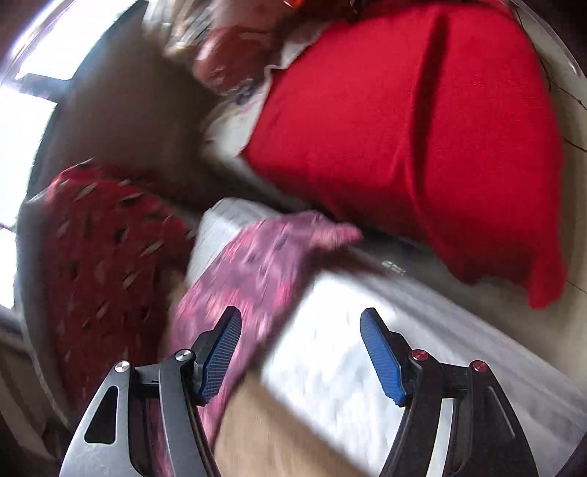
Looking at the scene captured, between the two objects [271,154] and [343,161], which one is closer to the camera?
[343,161]

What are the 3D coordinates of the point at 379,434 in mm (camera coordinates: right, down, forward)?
(44, 97, 84)

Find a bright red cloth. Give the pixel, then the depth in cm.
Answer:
(404, 128), 13.3 cm

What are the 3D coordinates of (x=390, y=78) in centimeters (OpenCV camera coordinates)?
(7.7, -14.1, 13.3)

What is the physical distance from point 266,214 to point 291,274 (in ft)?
0.341

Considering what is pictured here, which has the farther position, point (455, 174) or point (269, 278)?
point (269, 278)

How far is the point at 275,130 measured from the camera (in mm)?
255

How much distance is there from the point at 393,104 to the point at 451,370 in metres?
0.175

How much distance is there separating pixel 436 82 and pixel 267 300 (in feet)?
0.682

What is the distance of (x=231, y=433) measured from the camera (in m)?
0.148

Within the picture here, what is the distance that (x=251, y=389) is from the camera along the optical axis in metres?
0.139

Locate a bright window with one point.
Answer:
[22,110]

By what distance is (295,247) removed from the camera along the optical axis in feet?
0.531

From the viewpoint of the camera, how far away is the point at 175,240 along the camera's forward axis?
35.5cm

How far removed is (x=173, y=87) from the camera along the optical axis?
0.416 meters

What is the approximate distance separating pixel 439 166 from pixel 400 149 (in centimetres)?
3.2

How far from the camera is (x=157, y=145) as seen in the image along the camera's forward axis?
43.4 centimetres

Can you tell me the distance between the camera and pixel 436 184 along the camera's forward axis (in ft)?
0.424

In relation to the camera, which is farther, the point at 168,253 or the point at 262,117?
the point at 168,253
